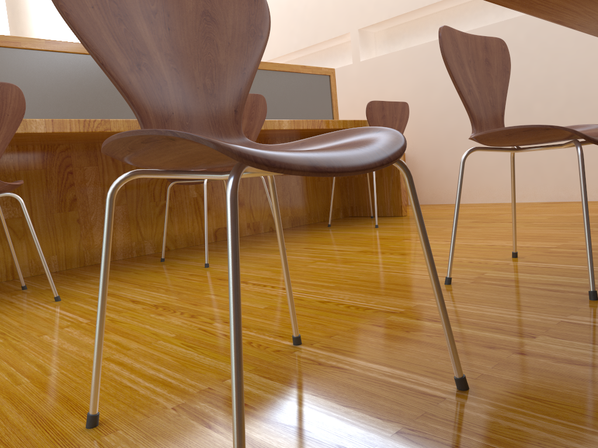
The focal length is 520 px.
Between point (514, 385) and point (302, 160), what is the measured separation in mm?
479

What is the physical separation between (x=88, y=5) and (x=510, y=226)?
213cm

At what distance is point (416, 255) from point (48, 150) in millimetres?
1624

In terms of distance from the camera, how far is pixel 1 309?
1.61m

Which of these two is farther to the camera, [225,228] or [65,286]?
[225,228]

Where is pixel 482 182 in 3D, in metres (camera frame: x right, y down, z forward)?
(1.30, -0.30, 3.67)

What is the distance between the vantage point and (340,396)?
0.77 metres

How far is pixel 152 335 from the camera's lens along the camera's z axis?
3.87ft

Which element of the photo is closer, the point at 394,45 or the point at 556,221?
the point at 556,221

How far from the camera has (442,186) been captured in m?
3.91

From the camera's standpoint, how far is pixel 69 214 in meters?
2.32

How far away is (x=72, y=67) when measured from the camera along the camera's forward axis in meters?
2.37

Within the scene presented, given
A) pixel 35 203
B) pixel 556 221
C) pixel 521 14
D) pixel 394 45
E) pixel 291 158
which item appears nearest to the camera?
pixel 291 158

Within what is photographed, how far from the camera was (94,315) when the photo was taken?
4.67 feet

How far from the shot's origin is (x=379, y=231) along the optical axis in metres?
2.66

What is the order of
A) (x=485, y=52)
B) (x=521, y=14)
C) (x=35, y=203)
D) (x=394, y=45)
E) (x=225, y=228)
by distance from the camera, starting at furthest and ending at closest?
(x=394, y=45), (x=521, y=14), (x=225, y=228), (x=35, y=203), (x=485, y=52)

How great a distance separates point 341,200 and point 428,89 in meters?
1.14

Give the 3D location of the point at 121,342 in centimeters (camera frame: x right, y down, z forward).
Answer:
(-39, 26, 115)

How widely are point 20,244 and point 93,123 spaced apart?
0.66 metres

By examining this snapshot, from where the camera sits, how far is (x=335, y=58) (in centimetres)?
479

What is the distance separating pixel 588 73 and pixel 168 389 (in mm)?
3188

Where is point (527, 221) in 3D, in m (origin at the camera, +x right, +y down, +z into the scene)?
(1.10, -0.01, 2.50)

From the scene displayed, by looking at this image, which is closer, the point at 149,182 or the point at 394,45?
the point at 149,182
